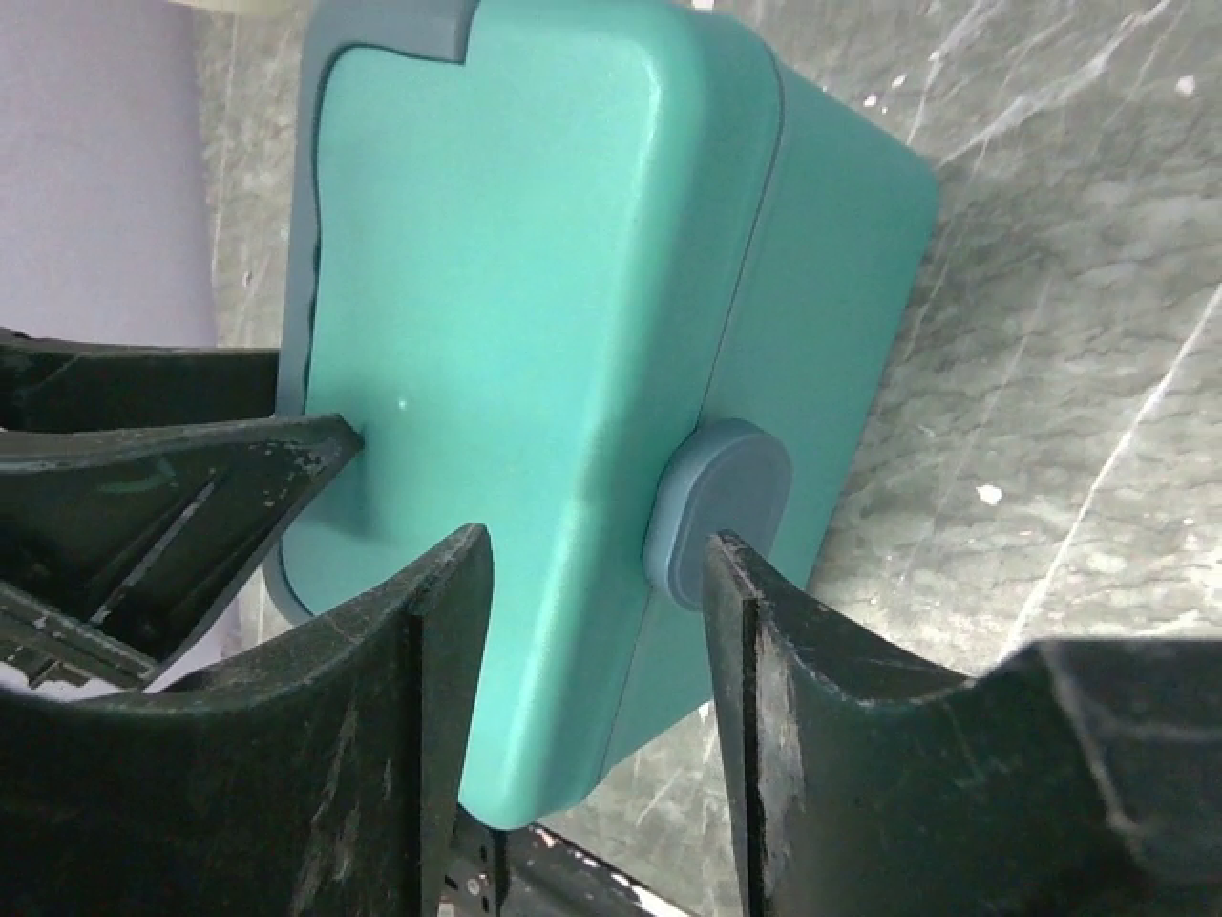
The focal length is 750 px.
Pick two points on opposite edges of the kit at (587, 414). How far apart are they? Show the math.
Physical size ≈ 20.0 cm
Endpoints: (277, 391), (860, 435)
Size in the image = √((860 − 277)² + (435 − 391)²) = 585 px
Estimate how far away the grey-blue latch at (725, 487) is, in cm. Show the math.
Physical size ≈ 4.6 cm
Endpoints: (681, 604), (751, 422)
Size in the image = √((751 − 681)² + (604 − 422)²) = 195 px
Depth = focal length × physical size ÷ size in the image = 750 × 4.6 ÷ 195 = 17.7 cm
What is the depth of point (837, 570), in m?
0.295
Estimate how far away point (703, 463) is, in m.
0.169
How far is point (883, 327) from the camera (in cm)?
24.9
